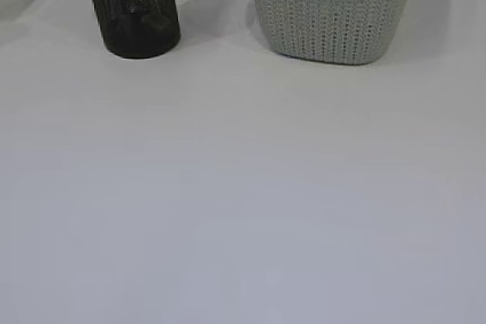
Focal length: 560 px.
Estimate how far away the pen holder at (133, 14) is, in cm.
55.3
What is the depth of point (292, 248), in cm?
41.9
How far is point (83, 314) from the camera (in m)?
0.384
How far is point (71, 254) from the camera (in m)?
0.416
